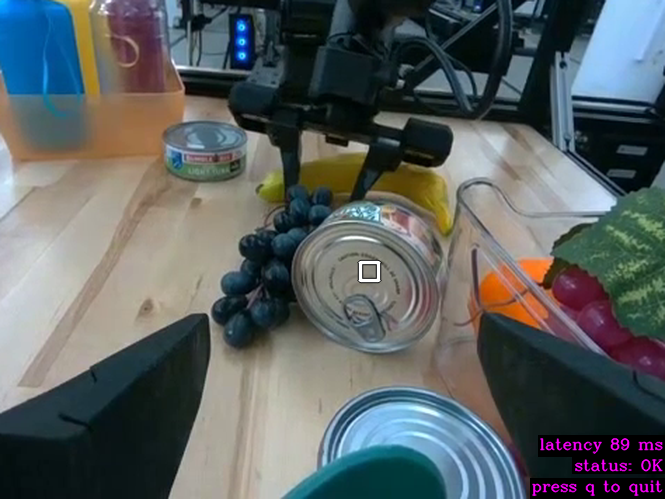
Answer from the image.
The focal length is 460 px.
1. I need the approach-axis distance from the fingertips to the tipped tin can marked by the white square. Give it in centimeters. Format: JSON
{"answer_cm": 13.2}
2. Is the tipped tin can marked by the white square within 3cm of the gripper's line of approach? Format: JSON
{"answer": false}
